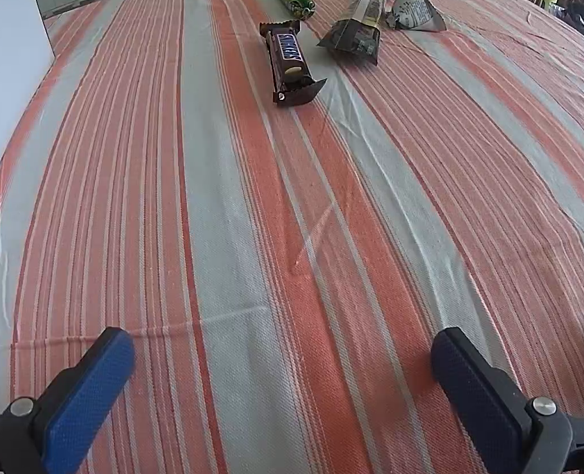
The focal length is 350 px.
1. checking depth order, point 142,468 or point 515,88 nearer the camera?
point 142,468
2. Give the pixel coordinates of the tablecloth.
218,208
3. distance camera point 229,383
Report lengths in m. Round it. Just the number.
0.10
